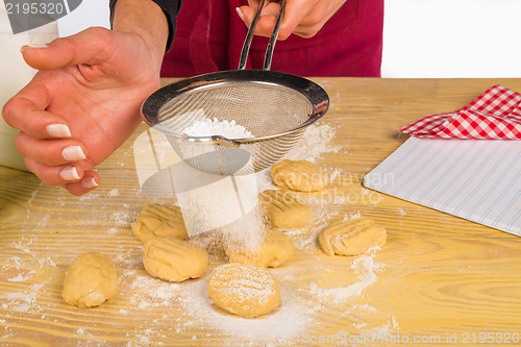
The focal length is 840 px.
Q: Bigger in real life: the sieve mesh or the sieve rim?
A: the sieve rim
Q: Which is nearer to us in this shot, the sieve rim or the cookie dough piece seen at column 244, row 290?
A: the cookie dough piece
Q: Give an estimate of the overall length of the cookie dough piece seen at column 244, row 290. A rough figure will do.
A: 5 cm
Q: What is the distance between the camera and the sieve mesh? A rough figure will do.
A: 70 cm
